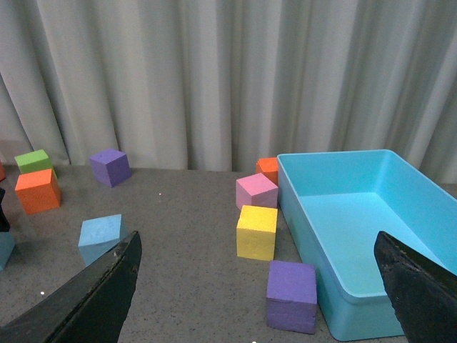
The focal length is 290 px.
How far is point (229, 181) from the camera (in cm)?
65.8
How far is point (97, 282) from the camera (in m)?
0.072
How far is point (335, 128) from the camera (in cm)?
65.1
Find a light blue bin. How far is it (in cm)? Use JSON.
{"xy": [340, 198], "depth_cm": 59.4}
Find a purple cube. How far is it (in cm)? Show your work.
Location: (290, 289)
Opposite edges: (267, 294), (316, 299)
Size in the image = √((316 - 267)² + (299 - 294)²) = 49 px
Physical size ≈ 5.6 cm
Distance = focal length · physical size / size in the image = 290 · 5.6 / 49 = 33.1 cm
